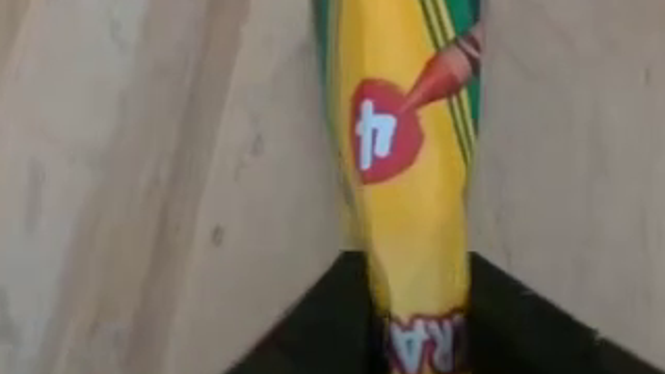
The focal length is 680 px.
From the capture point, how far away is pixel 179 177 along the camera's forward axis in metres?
0.13

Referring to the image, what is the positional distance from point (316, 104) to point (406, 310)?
0.170ft

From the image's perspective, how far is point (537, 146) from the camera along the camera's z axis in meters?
0.12

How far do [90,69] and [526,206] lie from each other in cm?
8.8

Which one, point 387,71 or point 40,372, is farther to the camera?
point 40,372

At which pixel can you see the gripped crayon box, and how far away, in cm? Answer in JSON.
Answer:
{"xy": [406, 98], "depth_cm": 9.5}

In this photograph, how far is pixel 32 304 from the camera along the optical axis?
0.12 m

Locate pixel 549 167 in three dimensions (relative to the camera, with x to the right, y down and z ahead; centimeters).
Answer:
(3.9, -0.4, 12.1)

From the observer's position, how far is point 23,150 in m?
0.13

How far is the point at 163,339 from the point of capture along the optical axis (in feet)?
0.39

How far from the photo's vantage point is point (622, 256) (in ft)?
0.38

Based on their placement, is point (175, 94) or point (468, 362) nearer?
point (468, 362)

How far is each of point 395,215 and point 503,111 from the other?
0.144 feet

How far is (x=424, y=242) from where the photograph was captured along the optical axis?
90mm

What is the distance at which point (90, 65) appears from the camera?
5.27 inches

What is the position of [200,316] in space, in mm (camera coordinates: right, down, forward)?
(-23, 23, 119)

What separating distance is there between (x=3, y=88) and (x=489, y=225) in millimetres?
98
